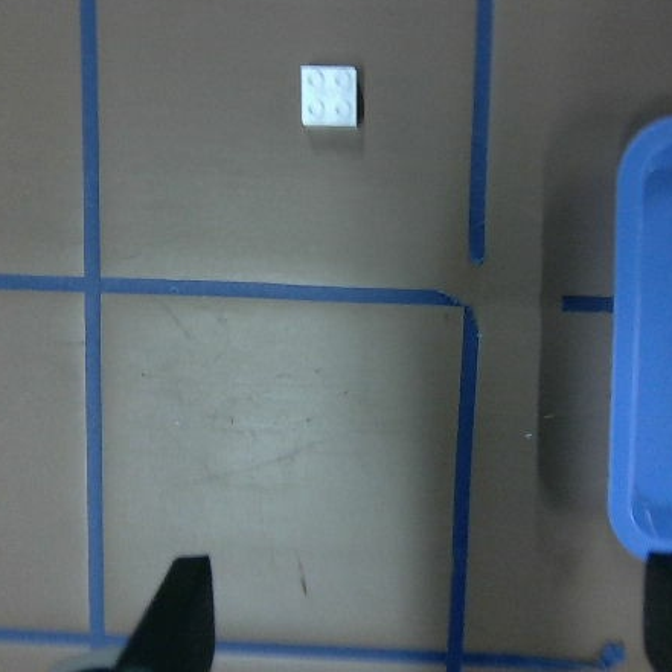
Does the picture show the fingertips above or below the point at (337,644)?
above
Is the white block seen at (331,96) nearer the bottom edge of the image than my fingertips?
no
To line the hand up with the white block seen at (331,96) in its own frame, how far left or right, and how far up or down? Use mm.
left: 40 mm, then up: 155 mm
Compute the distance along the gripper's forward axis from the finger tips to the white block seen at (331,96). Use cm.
27.3 cm
